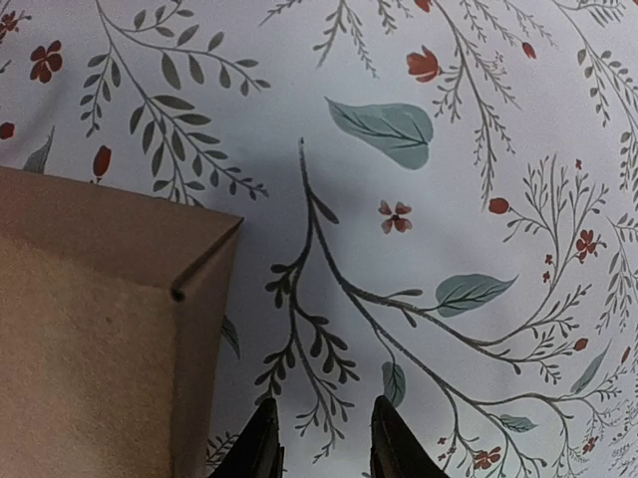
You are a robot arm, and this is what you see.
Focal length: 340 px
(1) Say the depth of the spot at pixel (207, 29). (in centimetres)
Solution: Maybe 8.7 cm.
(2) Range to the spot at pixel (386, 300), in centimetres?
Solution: Estimated at 10.5 cm.
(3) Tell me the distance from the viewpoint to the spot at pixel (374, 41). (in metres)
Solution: It's about 0.092 m away.
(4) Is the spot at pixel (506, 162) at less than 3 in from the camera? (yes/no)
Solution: no
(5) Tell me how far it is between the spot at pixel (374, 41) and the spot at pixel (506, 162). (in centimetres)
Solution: They're about 5.9 cm apart.
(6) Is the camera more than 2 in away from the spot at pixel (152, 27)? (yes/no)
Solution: yes
